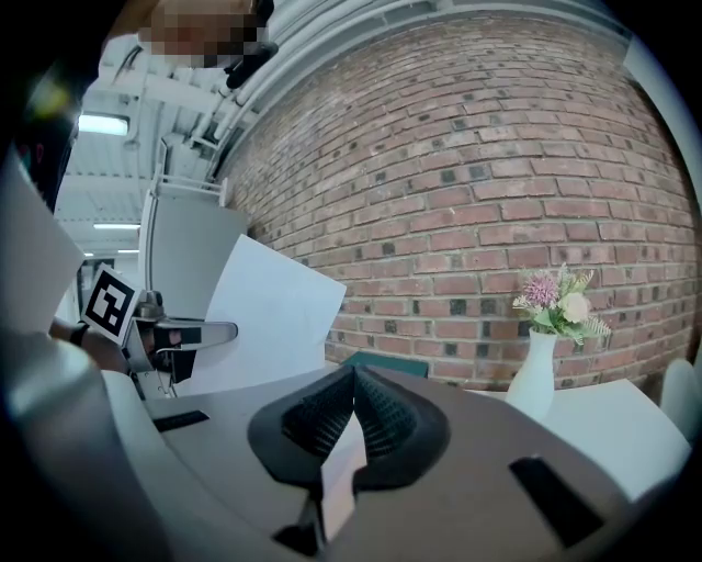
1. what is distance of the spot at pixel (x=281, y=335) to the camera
about 25 centimeters
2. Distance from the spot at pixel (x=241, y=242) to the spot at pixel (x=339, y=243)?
about 40 centimeters
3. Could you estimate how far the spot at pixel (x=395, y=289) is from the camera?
about 49 centimeters
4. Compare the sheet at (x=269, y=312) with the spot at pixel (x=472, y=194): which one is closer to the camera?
the sheet at (x=269, y=312)
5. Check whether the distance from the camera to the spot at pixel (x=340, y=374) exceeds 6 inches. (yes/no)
no
